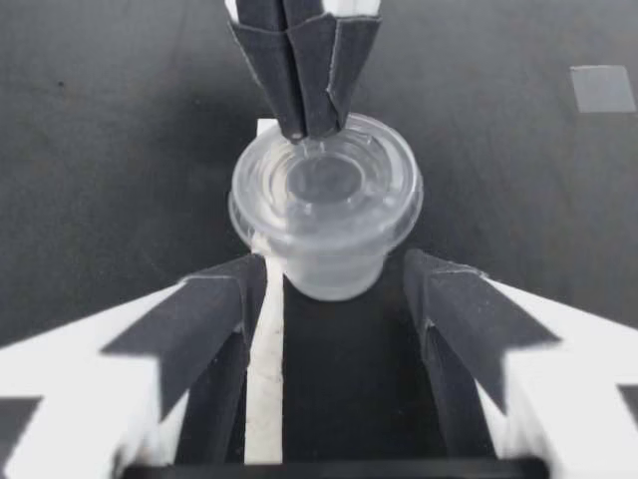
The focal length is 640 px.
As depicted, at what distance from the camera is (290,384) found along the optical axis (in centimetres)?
16.4

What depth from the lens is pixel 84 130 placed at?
0.193 meters

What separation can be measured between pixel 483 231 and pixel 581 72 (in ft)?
0.219

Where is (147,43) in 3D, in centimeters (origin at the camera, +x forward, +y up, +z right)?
(20.6, 6.3, -6.2)

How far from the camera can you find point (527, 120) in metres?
0.197

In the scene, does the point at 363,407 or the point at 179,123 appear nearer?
the point at 363,407

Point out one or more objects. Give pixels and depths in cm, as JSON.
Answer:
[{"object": "thin white strip", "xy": [264, 369], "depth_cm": 16.5}]

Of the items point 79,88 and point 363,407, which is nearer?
point 363,407

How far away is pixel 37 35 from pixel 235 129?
7.6cm

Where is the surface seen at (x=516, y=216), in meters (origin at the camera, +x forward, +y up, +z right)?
(0.184, 0.006, 0.051)

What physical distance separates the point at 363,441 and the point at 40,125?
0.439ft

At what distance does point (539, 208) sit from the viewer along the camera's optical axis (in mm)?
185

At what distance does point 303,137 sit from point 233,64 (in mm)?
76

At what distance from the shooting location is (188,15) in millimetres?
211

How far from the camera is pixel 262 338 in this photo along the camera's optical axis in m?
0.169

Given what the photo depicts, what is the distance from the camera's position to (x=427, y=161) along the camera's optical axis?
0.191 meters

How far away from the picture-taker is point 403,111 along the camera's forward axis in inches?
7.78
